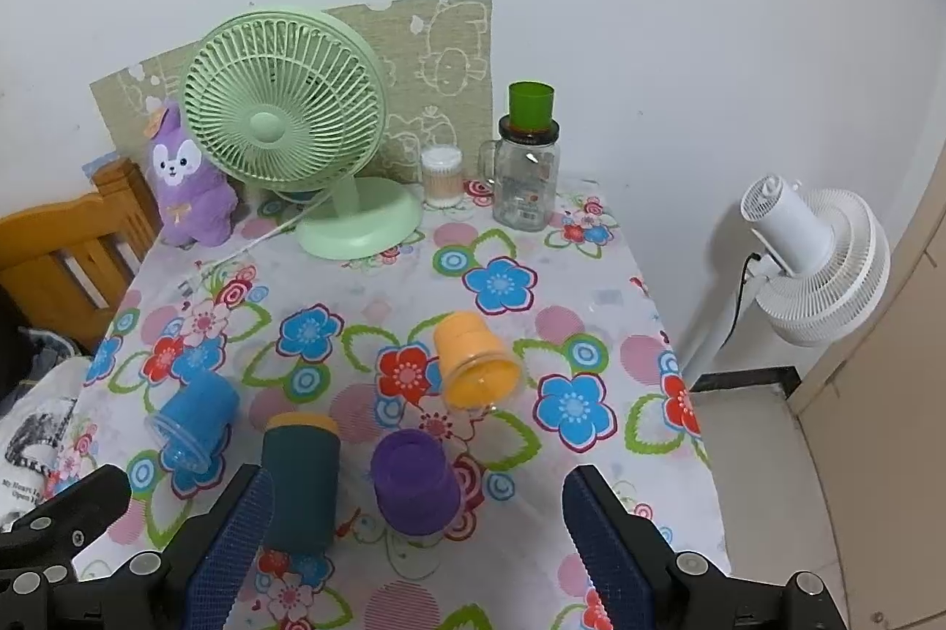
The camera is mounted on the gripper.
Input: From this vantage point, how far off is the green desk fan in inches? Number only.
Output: 13.2
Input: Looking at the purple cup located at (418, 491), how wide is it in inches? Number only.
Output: 2.1
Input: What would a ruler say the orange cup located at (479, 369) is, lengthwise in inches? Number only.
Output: 3.5
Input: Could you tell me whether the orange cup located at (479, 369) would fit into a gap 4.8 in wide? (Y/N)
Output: Y
